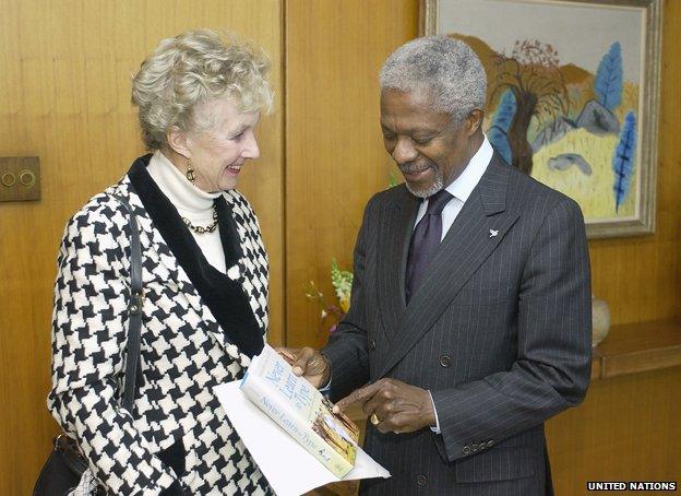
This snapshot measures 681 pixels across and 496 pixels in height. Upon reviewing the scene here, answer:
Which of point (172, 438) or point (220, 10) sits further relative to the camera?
point (220, 10)

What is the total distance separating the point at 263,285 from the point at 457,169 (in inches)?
22.7

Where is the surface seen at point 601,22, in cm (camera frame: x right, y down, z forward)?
(108, -94, 361)

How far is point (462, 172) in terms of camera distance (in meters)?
2.03

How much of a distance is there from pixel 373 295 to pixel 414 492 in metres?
0.47

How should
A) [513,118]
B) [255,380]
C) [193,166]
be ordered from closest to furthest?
[255,380] < [193,166] < [513,118]

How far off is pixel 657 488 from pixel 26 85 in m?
3.35

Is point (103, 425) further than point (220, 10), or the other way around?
point (220, 10)

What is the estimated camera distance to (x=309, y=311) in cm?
318

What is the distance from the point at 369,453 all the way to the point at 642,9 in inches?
97.9

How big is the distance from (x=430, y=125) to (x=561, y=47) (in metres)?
1.84

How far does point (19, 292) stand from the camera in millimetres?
2623

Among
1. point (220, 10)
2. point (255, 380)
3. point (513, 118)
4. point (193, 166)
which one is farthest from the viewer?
point (513, 118)

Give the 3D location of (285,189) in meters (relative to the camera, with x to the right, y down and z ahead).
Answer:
(-0.19, -0.21, 3.07)

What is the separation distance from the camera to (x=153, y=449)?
1910 mm

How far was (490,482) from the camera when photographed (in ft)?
6.45

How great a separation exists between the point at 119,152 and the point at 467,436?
57.9 inches

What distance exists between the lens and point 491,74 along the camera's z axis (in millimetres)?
3371

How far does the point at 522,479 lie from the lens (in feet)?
6.52

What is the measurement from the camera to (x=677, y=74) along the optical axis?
3.90m

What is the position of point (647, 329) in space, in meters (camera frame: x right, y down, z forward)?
(1.37, 0.36, 3.87)

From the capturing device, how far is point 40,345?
2688 mm
